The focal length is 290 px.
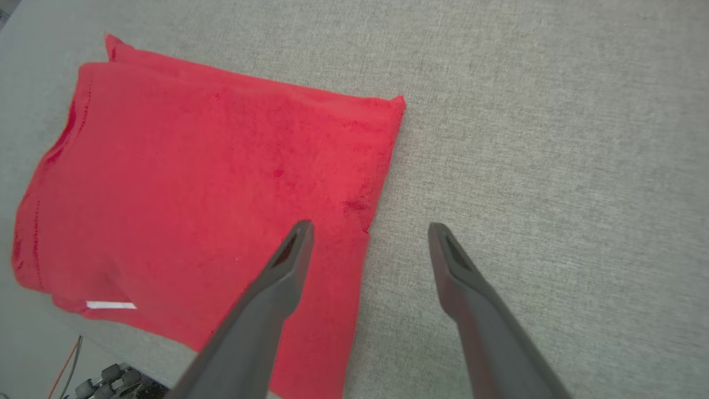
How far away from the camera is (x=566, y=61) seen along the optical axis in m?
0.150

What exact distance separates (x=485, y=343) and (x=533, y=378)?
0.011 metres

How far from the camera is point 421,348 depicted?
0.141 m

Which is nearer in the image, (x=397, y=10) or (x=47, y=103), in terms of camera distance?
(x=397, y=10)

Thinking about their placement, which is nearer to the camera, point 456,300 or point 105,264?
point 456,300

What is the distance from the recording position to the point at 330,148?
146 mm

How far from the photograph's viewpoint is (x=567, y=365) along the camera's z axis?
0.407ft

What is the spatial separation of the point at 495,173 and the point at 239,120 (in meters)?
0.140

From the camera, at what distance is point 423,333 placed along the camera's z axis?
14.2cm

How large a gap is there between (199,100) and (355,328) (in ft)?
0.507

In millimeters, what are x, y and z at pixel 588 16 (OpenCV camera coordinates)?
(133, -104, 154)

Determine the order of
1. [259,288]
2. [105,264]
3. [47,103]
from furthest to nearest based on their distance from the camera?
1. [47,103]
2. [105,264]
3. [259,288]

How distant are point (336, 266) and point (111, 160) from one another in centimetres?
14.9

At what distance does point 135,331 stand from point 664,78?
349 millimetres

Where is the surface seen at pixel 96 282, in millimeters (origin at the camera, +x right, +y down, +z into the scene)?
(-151, 49, 165)

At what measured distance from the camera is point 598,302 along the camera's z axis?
0.125m

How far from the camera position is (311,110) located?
15.1cm

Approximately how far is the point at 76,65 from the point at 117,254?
22.7 cm

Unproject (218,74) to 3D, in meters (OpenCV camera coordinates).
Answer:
(-0.086, -0.080, 0.183)

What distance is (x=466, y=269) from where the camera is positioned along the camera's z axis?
0.083 m

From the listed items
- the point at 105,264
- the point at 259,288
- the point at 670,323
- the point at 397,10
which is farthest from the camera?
the point at 397,10

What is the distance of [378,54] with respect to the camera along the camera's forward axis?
7.01 inches

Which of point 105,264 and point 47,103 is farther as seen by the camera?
point 47,103
